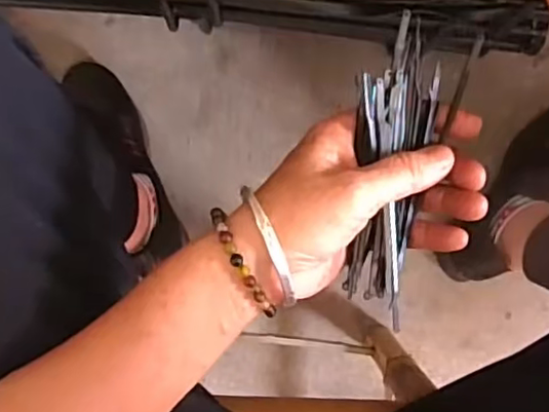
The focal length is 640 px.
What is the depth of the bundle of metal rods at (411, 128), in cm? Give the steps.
Edge pixels: (483, 35), (395, 331)
True span: about 15.7 cm
Span in pixels = sqrt((483 - 395)^2 + (331 - 35)^2) = 309 px
Distance = focal length * true span / span in pixels = 640 * 15.7 / 309 = 32.5 cm
